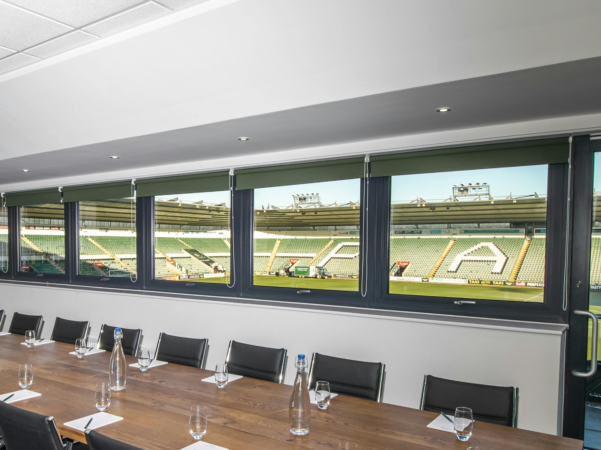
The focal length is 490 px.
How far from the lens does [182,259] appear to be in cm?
573

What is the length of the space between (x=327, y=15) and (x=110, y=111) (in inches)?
80.8

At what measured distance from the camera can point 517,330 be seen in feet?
11.9

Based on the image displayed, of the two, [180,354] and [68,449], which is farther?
[180,354]

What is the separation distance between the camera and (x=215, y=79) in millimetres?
3342

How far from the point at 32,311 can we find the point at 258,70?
5.41m

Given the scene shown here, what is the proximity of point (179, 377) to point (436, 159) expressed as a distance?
2.57m

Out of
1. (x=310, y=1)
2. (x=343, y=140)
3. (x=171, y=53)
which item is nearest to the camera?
(x=310, y=1)

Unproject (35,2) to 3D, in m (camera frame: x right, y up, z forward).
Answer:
(-1.54, 1.27, 2.85)

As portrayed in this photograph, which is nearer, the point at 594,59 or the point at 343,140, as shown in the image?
the point at 594,59

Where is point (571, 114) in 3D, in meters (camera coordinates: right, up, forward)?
(1.76, 0.70, 3.58)

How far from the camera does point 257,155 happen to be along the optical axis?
4979mm

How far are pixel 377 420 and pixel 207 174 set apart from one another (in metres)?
3.52

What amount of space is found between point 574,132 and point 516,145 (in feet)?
1.12

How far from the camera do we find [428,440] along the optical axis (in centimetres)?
218

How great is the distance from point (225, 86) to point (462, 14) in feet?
4.91

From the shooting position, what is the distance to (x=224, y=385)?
292 centimetres

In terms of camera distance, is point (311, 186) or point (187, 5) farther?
point (311, 186)

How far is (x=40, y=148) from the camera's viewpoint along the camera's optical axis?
4730 millimetres

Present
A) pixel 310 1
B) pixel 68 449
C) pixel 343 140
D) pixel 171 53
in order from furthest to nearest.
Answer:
pixel 343 140
pixel 171 53
pixel 310 1
pixel 68 449

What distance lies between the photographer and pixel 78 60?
358 cm

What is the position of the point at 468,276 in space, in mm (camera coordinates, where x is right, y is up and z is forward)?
(1325, -441, 4118)

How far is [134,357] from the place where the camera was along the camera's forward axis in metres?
3.88
